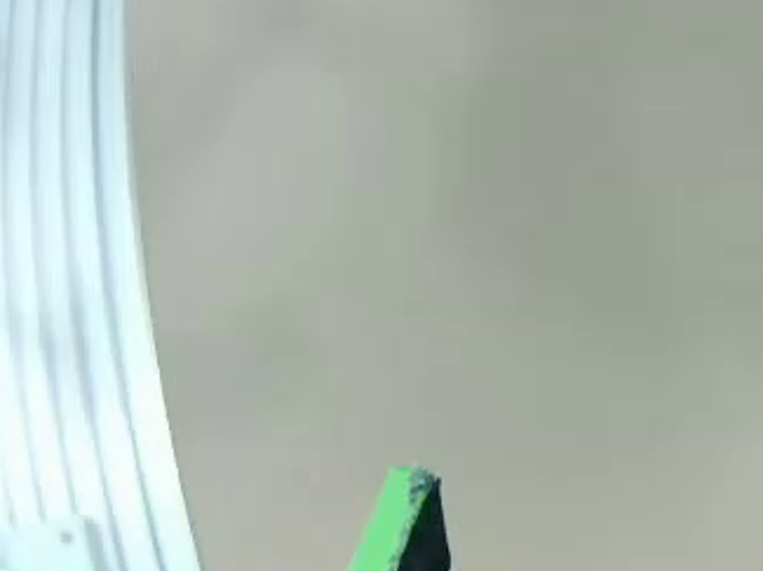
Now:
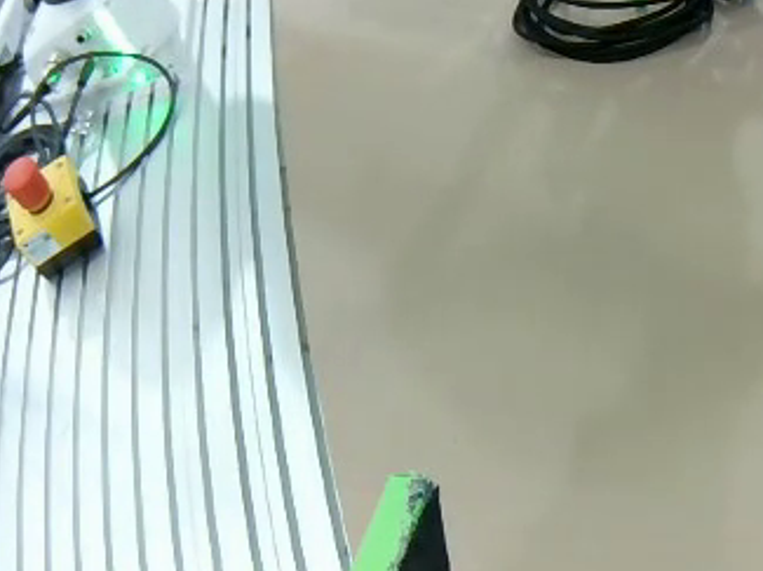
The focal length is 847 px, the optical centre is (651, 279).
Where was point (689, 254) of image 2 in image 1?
[601, 255]
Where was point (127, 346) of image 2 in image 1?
out of view
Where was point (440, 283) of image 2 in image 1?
[300, 261]
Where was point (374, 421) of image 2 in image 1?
[230, 444]
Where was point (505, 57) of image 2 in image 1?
out of view
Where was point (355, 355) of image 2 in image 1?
[207, 354]
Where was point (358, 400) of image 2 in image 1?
[212, 414]
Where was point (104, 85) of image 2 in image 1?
out of view
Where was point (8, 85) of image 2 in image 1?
out of view
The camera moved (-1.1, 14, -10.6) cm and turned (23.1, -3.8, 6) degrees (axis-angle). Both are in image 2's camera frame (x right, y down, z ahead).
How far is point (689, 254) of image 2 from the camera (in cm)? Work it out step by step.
In image 1: (601, 255)
Lens distortion: small
Corrected for the turn = (601, 255) rotated by (-23.1, 3.8, -6) degrees = (673, 614)
Disparity in y = 614 − 254 = 360 px
Pixels from centre = 614 − 279 = 335 px
Depth = (focal length × move down − pixels from centre × move ahead) ÷ disparity = (847 × 14 − 335 × (-10.6)) ÷ 360 = (11858 − (-3551)) ÷ 360 = 15409 ÷ 360 = 42.8 cm
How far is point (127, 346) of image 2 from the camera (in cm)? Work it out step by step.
In image 1: out of view, so can't triangulate
Depth by eye ≈ 59.4 cm
